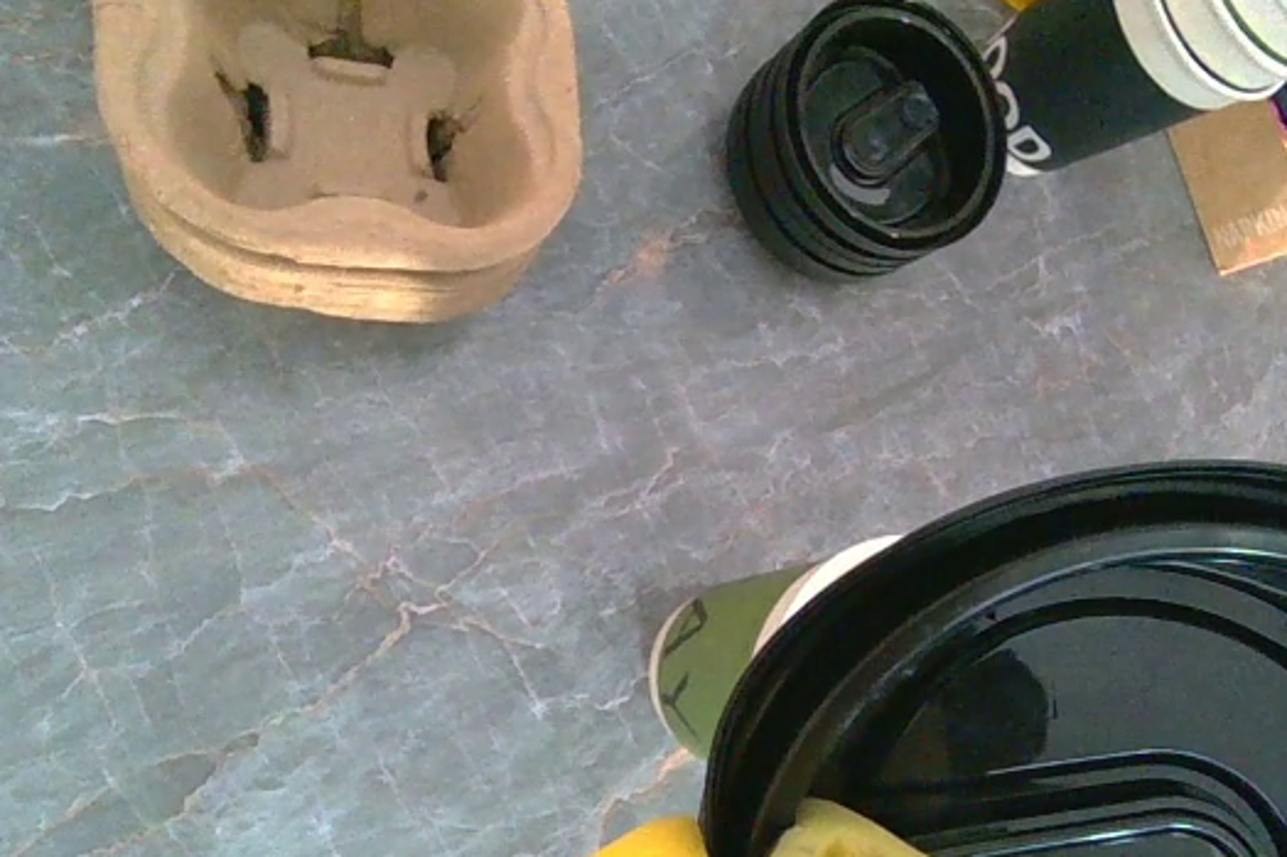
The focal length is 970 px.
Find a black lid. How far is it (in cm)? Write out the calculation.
Location: (868, 146)
Opposite edges: (734, 195), (989, 79)
Size in the image = √((989 − 734)² + (195 − 79)²) = 280 px
Physical size ≈ 10.0 cm
Depth = focal length × physical size ÷ size in the image = 970 × 10.0 ÷ 280 = 34.6 cm
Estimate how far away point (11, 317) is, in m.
0.26
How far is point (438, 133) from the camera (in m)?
0.28
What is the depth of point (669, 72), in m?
0.36
